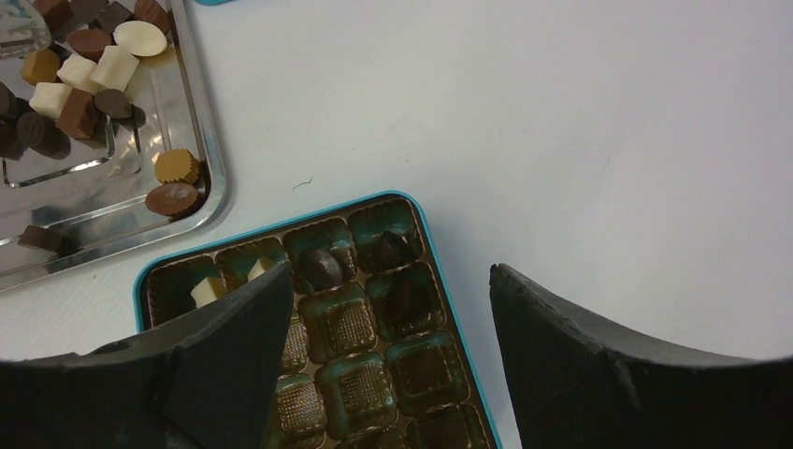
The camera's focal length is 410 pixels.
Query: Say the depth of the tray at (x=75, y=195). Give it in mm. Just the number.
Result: 319
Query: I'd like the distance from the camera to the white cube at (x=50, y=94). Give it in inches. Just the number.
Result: 12.8
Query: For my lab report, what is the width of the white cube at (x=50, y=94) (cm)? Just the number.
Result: 2.6
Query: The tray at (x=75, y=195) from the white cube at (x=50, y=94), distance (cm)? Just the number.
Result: 8.6
